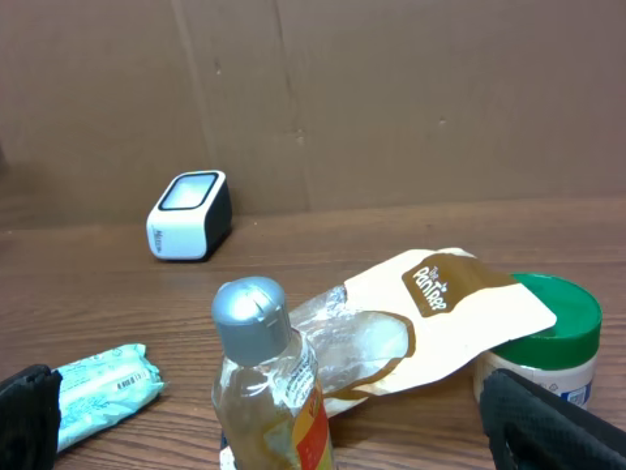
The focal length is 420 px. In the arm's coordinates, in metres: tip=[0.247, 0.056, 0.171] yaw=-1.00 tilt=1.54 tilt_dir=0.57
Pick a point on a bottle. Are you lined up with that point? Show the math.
Bottle: at (265, 391)
Going straight down, the gripper lands: below the picture
Offset right in the picture: about -0.018 m
Offset up in the picture: about 0.059 m
Picture right, in the arm's axes = (cos(yaw), sin(yaw)) = (cos(-1.00), sin(-1.00)) = (0.540, -0.841)
Picture up, in the arm's axes = (-sin(yaw), cos(yaw)) = (0.841, 0.540)
Move = offset right * picture right + offset up * picture up = -0.018 * (0.540, -0.841) + 0.059 * (0.841, 0.540) = (0.040, 0.047) m
New position = tip + move = (0.247, 0.056) + (0.040, 0.047) = (0.287, 0.103) m
Length of the move = sqrt(0.040^2 + 0.047^2) = 0.062 m
Lined up (within 0.02 m)? 0.062 >= 0.02, so no
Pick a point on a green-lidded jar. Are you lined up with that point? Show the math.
Green-lidded jar: at (552, 357)
Going straight down, the gripper lands: below the picture
Offset right in the picture: about 0.129 m
Offset up in the picture: about 0.105 m
Picture right, in the arm's axes = (cos(yaw), sin(yaw)) = (cos(-1.00), sin(-1.00)) = (0.540, -0.841)
Picture up, in the arm's axes = (-sin(yaw), cos(yaw)) = (0.841, 0.540)
Move = offset right * picture right + offset up * picture up = 0.129 * (0.540, -0.841) + 0.105 * (0.841, 0.540) = (0.158, -0.052) m
New position = tip + move = (0.247, 0.056) + (0.158, -0.052) = (0.405, 0.004) m
Length of the move = sqrt(0.158^2 + (-0.052)^2) = 0.166 m
Lined up (within 0.02 m)? 0.166 >= 0.02, so no
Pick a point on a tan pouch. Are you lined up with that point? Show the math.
Tan pouch: at (428, 308)
Going straight down, the gripper lands: below the picture
Offset right in the picture: about 0.080 m
Offset up in the picture: about 0.166 m
Picture right, in the arm's axes = (cos(yaw), sin(yaw)) = (cos(-1.00), sin(-1.00)) = (0.540, -0.841)
Picture up, in the arm's axes = (-sin(yaw), cos(yaw)) = (0.841, 0.540)
Move = offset right * picture right + offset up * picture up = 0.080 * (0.540, -0.841) + 0.166 * (0.841, 0.540) = (0.183, 0.022) m
New position = tip + move = (0.247, 0.056) + (0.183, 0.022) = (0.430, 0.078) m
Length of the move = sqrt(0.183^2 + 0.022^2) = 0.184 m
Lined up (within 0.02 m)? 0.184 >= 0.02, so no
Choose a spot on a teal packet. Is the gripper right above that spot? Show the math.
Teal packet: at (111, 384)
Going straight down, the gripper lands: below the picture
Offset right in the picture: about -0.170 m
Offset up in the picture: about 0.184 m
Picture right, in the arm's axes = (cos(yaw), sin(yaw)) = (cos(-1.00), sin(-1.00)) = (0.540, -0.841)
Picture up, in the arm's axes = (-sin(yaw), cos(yaw)) = (0.841, 0.540)
Move = offset right * picture right + offset up * picture up = -0.170 * (0.540, -0.841) + 0.184 * (0.841, 0.540) = (0.063, 0.242) m
New position = tip + move = (0.247, 0.056) + (0.063, 0.242) = (0.310, 0.298) m
Length of the move = sqrt(0.063^2 + 0.242^2) = 0.250 m
Lined up (within 0.02 m)? 0.250 >= 0.02, so no
